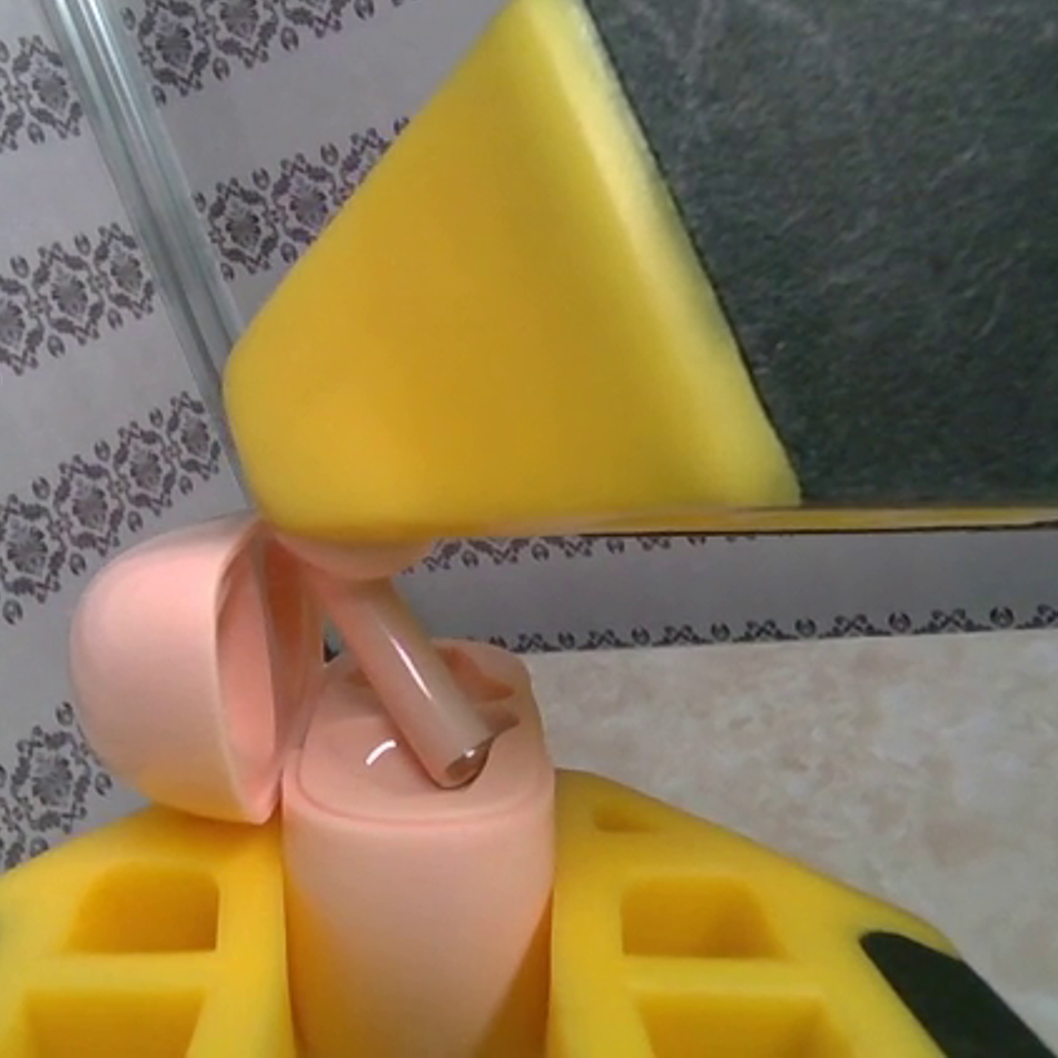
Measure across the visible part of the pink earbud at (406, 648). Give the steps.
True size ≈ 1.9 cm
Edges: (352, 553), (477, 773)
Size in the image = √((477 - 352)² + (773 - 553)²) = 253 px
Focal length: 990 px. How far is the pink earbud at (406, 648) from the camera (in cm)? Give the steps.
Depth = focal length × true size / size in the image = 990 × 1.9 / 253 = 7.4 cm
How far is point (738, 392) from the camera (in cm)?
5.5
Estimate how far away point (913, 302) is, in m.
0.056
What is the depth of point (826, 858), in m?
0.451
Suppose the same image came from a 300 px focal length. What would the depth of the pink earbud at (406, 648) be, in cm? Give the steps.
Depth = focal length × true size / size in the image = 300 × 1.9 / 253 = 2.3 cm
